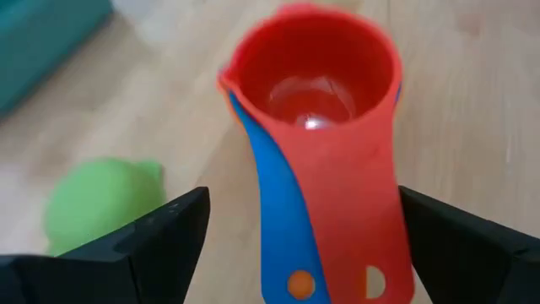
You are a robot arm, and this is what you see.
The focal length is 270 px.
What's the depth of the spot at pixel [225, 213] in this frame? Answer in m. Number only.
0.159
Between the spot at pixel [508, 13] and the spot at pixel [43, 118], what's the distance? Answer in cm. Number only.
37.4
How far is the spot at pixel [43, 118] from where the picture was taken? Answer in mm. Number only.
215
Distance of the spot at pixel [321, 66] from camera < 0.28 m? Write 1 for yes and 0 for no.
1
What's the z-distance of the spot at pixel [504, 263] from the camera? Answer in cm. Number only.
5.8
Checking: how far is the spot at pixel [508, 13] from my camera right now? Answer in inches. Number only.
8.3
